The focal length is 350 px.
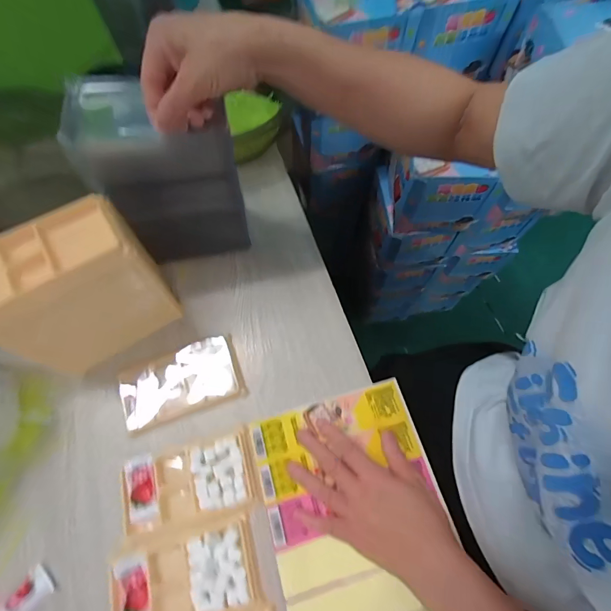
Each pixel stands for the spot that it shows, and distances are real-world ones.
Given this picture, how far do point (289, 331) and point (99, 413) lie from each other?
0.24m

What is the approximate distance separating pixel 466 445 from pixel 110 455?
1.249 feet

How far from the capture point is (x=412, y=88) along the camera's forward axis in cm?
30.6

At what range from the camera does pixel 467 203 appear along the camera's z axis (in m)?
0.56

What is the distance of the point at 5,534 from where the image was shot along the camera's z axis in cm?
35.0

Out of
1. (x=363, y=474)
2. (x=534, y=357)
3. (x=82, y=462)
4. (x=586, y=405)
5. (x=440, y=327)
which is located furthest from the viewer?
(x=440, y=327)

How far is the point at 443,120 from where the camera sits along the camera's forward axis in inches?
12.83

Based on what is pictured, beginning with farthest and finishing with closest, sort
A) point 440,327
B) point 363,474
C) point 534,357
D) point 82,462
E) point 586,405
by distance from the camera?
1. point 440,327
2. point 82,462
3. point 363,474
4. point 534,357
5. point 586,405

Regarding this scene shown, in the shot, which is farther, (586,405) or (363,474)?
(363,474)

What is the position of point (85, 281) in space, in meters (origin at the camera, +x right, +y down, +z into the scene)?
(-0.194, -0.021, 0.308)

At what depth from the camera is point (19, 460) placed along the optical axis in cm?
37.7

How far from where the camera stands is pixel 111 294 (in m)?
0.34

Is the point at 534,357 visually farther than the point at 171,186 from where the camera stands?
No

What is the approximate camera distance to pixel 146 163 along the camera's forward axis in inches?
12.75

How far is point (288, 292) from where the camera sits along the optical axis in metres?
0.45

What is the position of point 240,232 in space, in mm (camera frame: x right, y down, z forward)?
(-81, -91, 436)

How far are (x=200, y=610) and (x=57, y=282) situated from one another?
1.039 ft

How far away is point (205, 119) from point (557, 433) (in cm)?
36.4

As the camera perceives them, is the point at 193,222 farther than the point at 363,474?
Yes

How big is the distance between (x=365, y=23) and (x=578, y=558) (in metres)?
0.59

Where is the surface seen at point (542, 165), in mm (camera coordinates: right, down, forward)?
(178, -105, 262)

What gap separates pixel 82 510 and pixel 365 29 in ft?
2.20

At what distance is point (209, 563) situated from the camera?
32.9 centimetres
